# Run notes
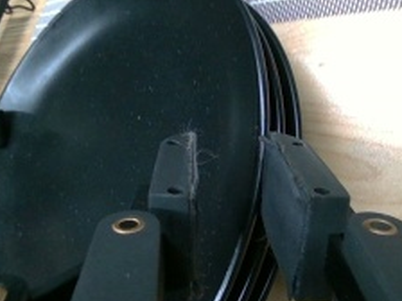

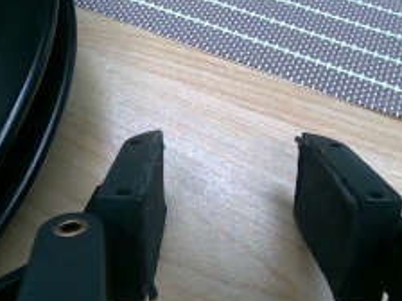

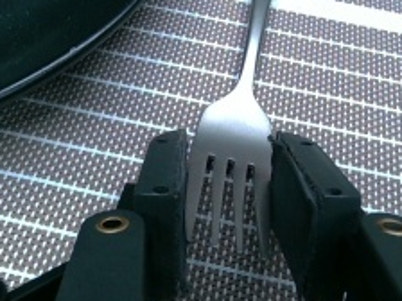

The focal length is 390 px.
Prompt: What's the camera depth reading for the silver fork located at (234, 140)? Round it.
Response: 10 centimetres

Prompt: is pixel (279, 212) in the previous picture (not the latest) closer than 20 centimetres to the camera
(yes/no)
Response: yes

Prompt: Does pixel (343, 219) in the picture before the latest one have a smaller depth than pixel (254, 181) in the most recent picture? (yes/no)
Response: yes

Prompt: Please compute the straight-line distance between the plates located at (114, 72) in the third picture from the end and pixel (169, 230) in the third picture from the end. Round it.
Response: 16 centimetres

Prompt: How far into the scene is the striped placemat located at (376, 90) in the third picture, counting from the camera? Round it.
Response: 14 centimetres

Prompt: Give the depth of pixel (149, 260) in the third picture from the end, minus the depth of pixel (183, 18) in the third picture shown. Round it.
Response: -8 centimetres

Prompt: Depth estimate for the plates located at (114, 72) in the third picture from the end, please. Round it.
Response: 22 centimetres

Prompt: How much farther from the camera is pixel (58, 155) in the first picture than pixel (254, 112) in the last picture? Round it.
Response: 12 centimetres

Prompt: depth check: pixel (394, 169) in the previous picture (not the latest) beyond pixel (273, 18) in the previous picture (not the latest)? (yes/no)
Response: no

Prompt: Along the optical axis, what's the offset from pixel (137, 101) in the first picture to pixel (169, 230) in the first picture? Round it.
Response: -13 centimetres

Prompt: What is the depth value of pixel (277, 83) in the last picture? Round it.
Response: 13 centimetres

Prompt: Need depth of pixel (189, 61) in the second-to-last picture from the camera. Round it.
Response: 14 centimetres

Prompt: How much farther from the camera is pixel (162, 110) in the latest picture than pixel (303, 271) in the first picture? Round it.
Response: 5 centimetres

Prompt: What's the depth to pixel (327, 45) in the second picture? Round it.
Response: 14 centimetres

